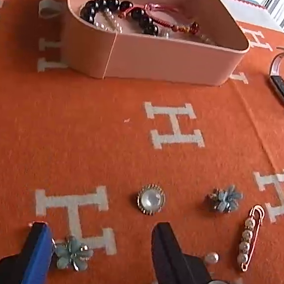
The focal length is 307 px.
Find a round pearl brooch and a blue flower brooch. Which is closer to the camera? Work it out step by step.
Round pearl brooch: pixel (151, 200), depth ≈ 19.8 cm
Blue flower brooch: pixel (72, 253), depth ≈ 16.2 cm
Depths: 16.2 < 19.8
Closer: blue flower brooch
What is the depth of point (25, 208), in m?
0.180
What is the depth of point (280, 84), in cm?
30.7
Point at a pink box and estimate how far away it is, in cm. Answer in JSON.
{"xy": [161, 61], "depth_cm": 24.6}
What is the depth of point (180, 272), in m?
0.082
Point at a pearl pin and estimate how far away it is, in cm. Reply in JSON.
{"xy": [248, 237], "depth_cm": 19.5}
